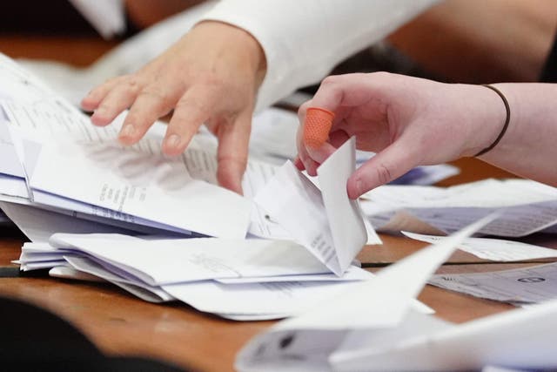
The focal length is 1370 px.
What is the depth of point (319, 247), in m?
0.855
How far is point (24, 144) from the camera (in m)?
0.964
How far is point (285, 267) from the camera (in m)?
0.868
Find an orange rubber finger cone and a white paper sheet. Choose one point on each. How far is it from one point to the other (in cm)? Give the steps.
Orange rubber finger cone: pixel (317, 126), depth ≈ 88.7 cm
White paper sheet: pixel (194, 258), depth ≈ 87.0 cm
Gap across the image ≈ 11.5 cm
Depth gap = 88.7 − 87.0 = 1.7 cm
Distance = √(gap across the image² + depth gap²) = √(11.5² + 1.7²) = 11.6 cm
